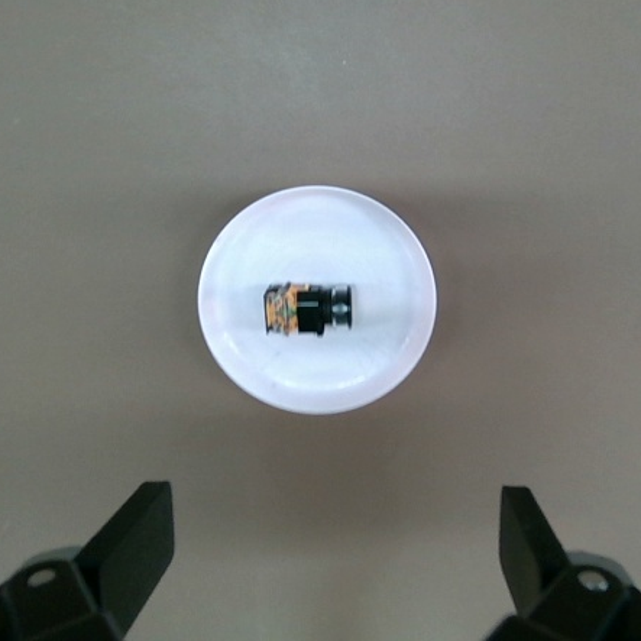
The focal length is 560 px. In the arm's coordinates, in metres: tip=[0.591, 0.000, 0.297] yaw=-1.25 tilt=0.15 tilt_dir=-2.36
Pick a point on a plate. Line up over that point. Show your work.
Plate: pixel (314, 235)
Going straight down, the gripper lands at: (335, 278)
Offset right in the picture ≈ -0.016 m
Offset up in the picture ≈ 0.036 m
Picture right, in the arm's axes = (cos(yaw), sin(yaw)) = (cos(-1.25), sin(-1.25)) = (0.315, -0.949)
Picture up, in the arm's axes = (-sin(yaw), cos(yaw)) = (0.949, 0.315)
Move = offset right × picture right + offset up × picture up = -0.016 × (0.315, -0.949) + 0.036 × (0.949, 0.315) = (0.029, 0.027) m
New position = tip + move = (0.591, 0.000) + (0.029, 0.027) = (0.620, 0.027) m
Length of the move = √(0.029² + 0.027²) = 0.040 m
Already lined up (within 0.02 m)? 0.040 ≥ 0.02, so no
